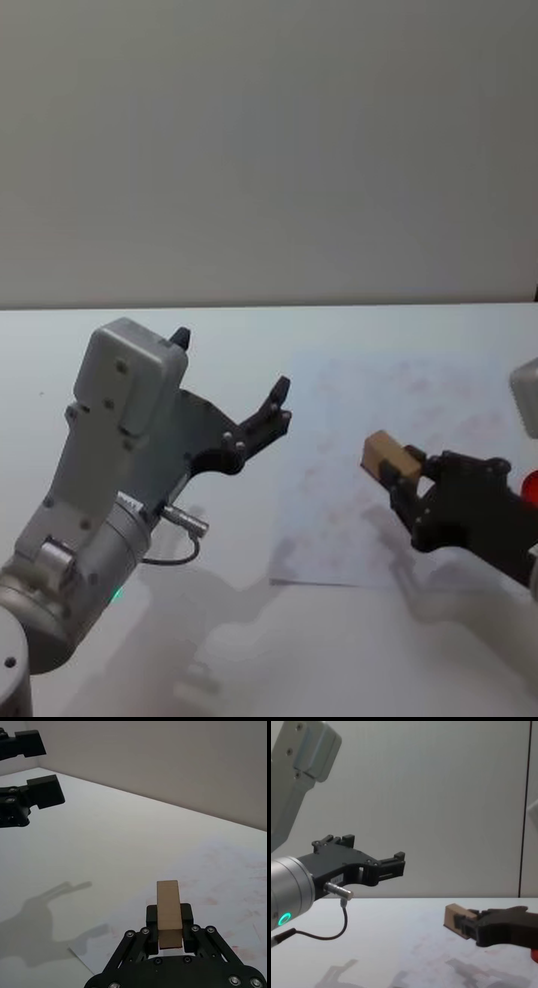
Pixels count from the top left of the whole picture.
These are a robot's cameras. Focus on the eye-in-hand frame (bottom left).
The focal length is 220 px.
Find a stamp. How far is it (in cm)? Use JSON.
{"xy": [169, 909], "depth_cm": 16.8}
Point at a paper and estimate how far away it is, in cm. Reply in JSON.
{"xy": [252, 888], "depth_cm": 30.7}
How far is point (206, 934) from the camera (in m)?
0.151
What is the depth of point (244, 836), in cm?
40.6
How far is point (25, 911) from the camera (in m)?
0.272
